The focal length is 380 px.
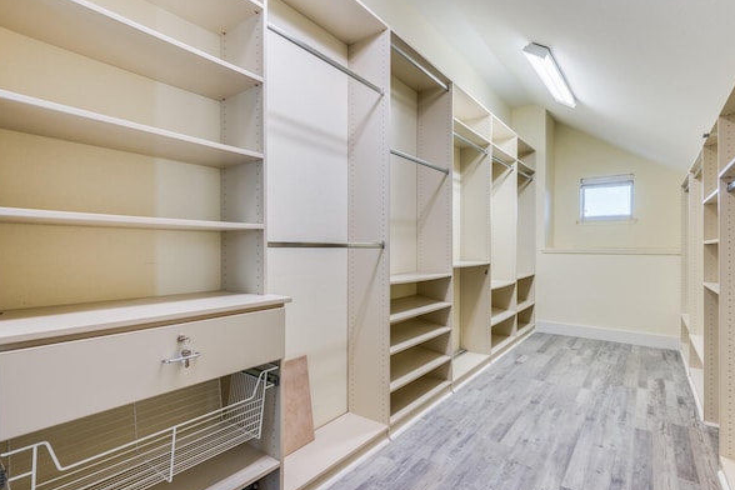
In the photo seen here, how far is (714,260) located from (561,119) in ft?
11.0

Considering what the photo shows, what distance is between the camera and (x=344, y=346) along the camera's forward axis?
2.35 metres

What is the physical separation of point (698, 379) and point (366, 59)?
3.57 m

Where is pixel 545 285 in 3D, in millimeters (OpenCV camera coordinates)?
(2333, 536, 5027)

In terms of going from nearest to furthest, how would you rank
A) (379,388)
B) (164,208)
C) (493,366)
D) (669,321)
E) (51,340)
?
(51,340), (164,208), (379,388), (493,366), (669,321)

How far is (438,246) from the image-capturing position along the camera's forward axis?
2.91 meters

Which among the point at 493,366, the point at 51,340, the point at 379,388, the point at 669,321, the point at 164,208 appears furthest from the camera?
the point at 669,321

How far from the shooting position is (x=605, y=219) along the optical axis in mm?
5389

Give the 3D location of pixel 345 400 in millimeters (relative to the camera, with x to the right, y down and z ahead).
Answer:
(-137, 975, 2384)

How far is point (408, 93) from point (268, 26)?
1.49 metres

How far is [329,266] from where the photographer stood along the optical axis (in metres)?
2.27

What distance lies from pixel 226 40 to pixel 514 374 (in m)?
3.29

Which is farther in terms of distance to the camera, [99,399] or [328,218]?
[328,218]

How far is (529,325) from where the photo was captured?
4927 millimetres

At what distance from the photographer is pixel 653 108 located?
3.36 m

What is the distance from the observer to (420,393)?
2.69 metres

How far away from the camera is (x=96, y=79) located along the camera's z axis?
1.34 meters

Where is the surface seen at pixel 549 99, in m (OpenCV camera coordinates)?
(2.13, -1.70, 4.54)

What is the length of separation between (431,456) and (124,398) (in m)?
1.62

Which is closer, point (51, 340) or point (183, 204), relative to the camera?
point (51, 340)

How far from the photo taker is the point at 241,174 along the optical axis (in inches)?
64.0

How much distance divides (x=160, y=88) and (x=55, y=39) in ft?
1.13

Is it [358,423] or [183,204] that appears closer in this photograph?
[183,204]
